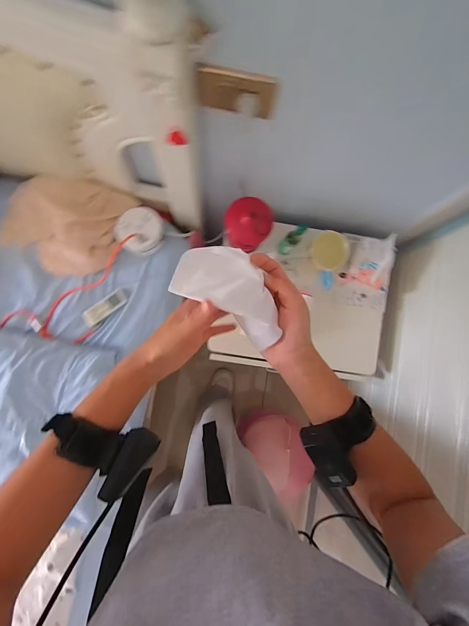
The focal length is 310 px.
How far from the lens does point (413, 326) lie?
822 millimetres

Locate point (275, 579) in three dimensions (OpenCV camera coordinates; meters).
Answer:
(0.027, 0.176, 0.204)

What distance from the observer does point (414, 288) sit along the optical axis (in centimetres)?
83.4

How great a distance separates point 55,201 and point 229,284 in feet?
2.00

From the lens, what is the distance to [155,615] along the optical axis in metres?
0.20

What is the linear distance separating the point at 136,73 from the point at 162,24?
0.212 feet

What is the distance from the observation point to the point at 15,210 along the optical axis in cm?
74.8

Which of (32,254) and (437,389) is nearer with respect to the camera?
(437,389)

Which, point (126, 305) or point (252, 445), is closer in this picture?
point (126, 305)

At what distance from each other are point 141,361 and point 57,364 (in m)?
0.58

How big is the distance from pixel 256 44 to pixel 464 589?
2.695ft

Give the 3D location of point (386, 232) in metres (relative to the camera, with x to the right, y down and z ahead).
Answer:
(0.382, -0.202, 0.775)

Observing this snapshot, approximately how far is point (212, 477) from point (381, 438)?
0.27 meters

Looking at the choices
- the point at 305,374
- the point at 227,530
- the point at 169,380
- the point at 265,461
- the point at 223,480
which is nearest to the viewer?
the point at 227,530

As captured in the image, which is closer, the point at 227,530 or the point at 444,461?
the point at 227,530

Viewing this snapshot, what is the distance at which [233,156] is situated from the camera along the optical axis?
2.379 feet

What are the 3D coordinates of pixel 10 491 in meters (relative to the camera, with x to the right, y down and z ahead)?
(-0.190, 0.151, 0.260)

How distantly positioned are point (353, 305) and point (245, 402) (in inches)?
26.08

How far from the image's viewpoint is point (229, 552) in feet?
0.78

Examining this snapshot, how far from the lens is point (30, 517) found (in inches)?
10.48

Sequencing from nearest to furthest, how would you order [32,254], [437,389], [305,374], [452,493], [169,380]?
[305,374] → [452,493] → [437,389] → [32,254] → [169,380]

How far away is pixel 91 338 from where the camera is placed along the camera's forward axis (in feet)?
2.68

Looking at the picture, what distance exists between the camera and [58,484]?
0.945 ft
